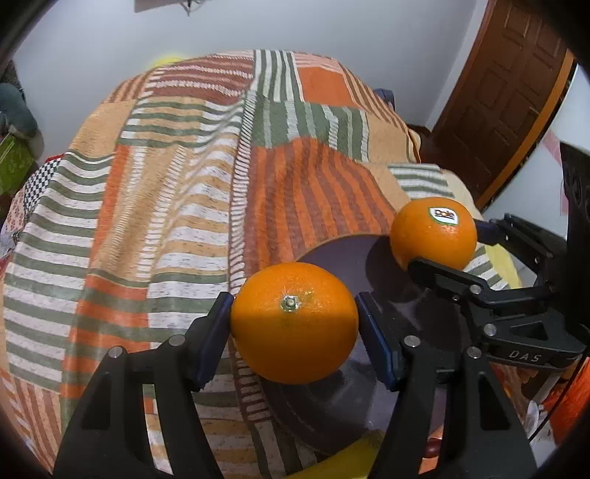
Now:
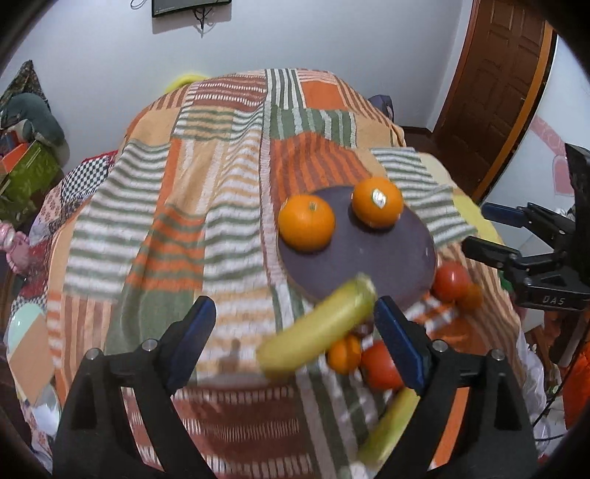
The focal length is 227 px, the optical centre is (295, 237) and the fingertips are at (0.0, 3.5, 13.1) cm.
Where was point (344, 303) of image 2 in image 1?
[359, 474]
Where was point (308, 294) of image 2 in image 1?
[306, 444]
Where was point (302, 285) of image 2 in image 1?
[296, 432]
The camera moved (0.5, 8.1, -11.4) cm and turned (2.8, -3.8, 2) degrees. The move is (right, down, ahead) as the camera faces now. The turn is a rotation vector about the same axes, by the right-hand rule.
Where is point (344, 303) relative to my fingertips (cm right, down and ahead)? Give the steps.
Match in image 1: (359, 474)
Lens distortion: too large to triangulate
Depth by eye: about 17.2 cm
Right of the camera: about 3.9 cm
Down from the camera: about 5.2 cm
Offset = (right, down, depth) - fingertips = (3.9, 5.2, 17.2) - (0.0, 3.5, 13.1) = (3.9, 1.7, 4.1) cm
Would closing now pinch that exact spot? no
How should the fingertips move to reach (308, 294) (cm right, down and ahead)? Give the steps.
Match in image 1: (306, 444)
Lens distortion: too large to triangulate
Depth by eye: about 21.1 cm
Right of the camera = (x - centre x) * depth / focal length = (308 - 295) * 21.1 / 227 = 1.2 cm
Down from the camera = (y - centre y) * depth / focal length = (294 - 237) * 21.1 / 227 = 5.3 cm
Offset = (right, down, depth) - fingertips = (1.2, 5.3, 21.1) - (0.0, 3.5, 13.1) = (1.2, 1.8, 8.0) cm
Would closing now pinch that exact spot? no
